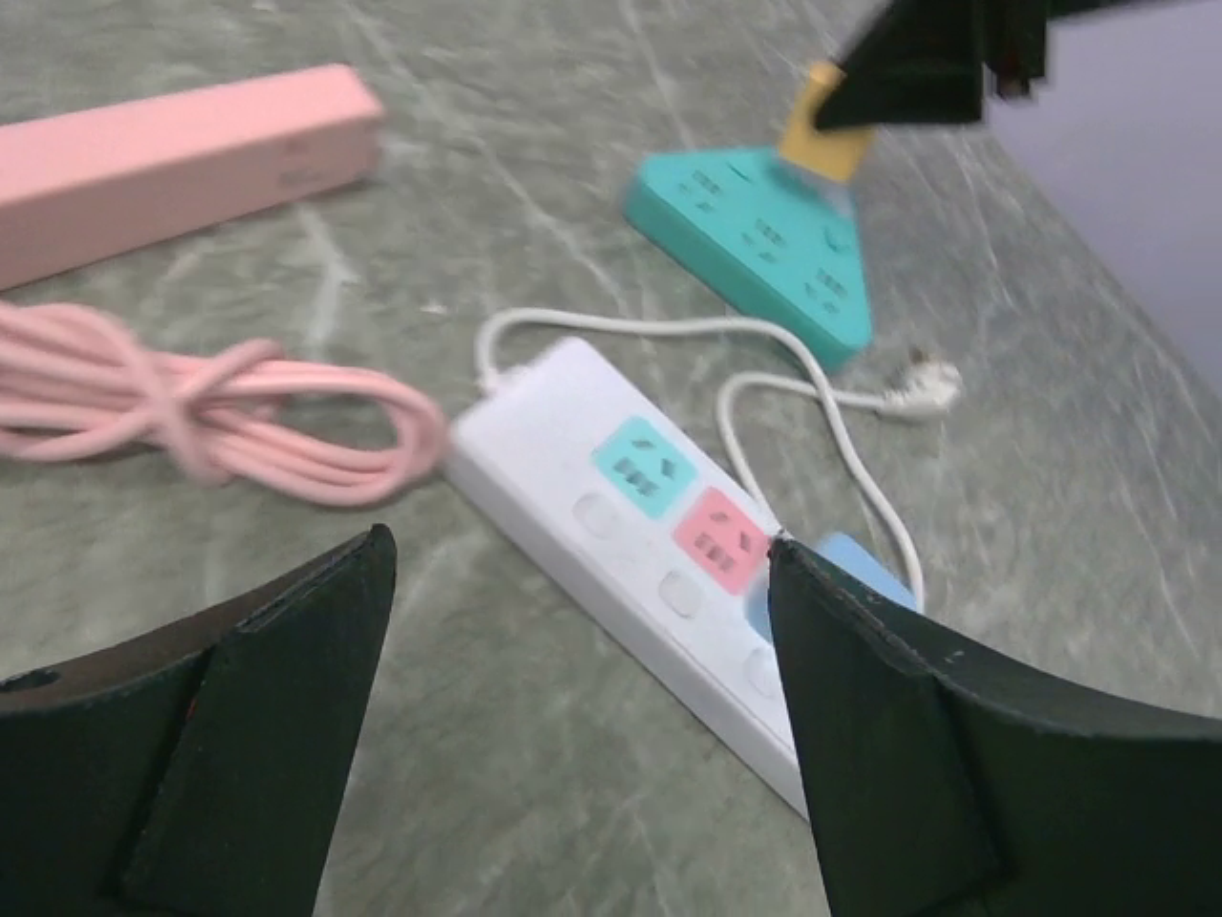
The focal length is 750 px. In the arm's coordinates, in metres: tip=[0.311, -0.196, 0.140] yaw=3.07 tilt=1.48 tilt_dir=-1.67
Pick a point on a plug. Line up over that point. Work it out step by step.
Plug: pixel (825, 153)
Where the gripper would land: (446, 713)
Offset right in the picture ≈ 0.138 m
Offset up in the picture ≈ 0.276 m
Picture right, in the arm's axes = (cos(yaw), sin(yaw)) = (cos(3.07), sin(3.07)) = (-0.997, 0.072)
Picture up, in the arm's axes = (-sin(yaw), cos(yaw)) = (-0.072, -0.997)
Move = offset right × picture right + offset up × picture up = 0.138 × (-0.997, 0.072) + 0.276 × (-0.072, -0.997) = (-0.157, -0.265) m
New position = tip + move = (0.311, -0.196) + (-0.157, -0.265) = (0.154, -0.461) m
Distance to move = √((-0.157)² + (-0.265)²) = 0.308 m
Lined up before moving (within 0.02 m)? 0.308 ≥ 0.02, so no
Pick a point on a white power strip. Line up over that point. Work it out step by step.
White power strip: pixel (652, 535)
Where the gripper would land: (446, 713)
Offset right in the picture ≈ 0.061 m
Offset up in the picture ≈ 0.066 m
Picture right, in the arm's axes = (cos(yaw), sin(yaw)) = (cos(3.07), sin(3.07)) = (-0.997, 0.072)
Picture up, in the arm's axes = (-sin(yaw), cos(yaw)) = (-0.072, -0.997)
Move = offset right × picture right + offset up × picture up = 0.061 × (-0.997, 0.072) + 0.066 × (-0.072, -0.997) = (-0.066, -0.061) m
New position = tip + move = (0.311, -0.196) + (-0.066, -0.061) = (0.245, -0.257) m
Distance to move = √((-0.066)² + (-0.061)²) = 0.090 m
Lined up before moving (within 0.02 m)? 0.090 ≥ 0.02, so no
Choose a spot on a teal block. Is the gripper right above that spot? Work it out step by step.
Teal block: pixel (764, 239)
Where the gripper would land: (446, 713)
Offset right in the picture ≈ 0.125 m
Offset up in the picture ≈ 0.252 m
Picture right, in the arm's axes = (cos(yaw), sin(yaw)) = (cos(3.07), sin(3.07)) = (-0.997, 0.072)
Picture up, in the arm's axes = (-sin(yaw), cos(yaw)) = (-0.072, -0.997)
Move = offset right × picture right + offset up × picture up = 0.125 × (-0.997, 0.072) + 0.252 × (-0.072, -0.997) = (-0.143, -0.242) m
New position = tip + move = (0.311, -0.196) + (-0.143, -0.242) = (0.168, -0.438) m
Distance to move = √((-0.143)² + (-0.242)²) = 0.281 m
Lined up (within 0.02 m)? 0.281 ≥ 0.02, so no
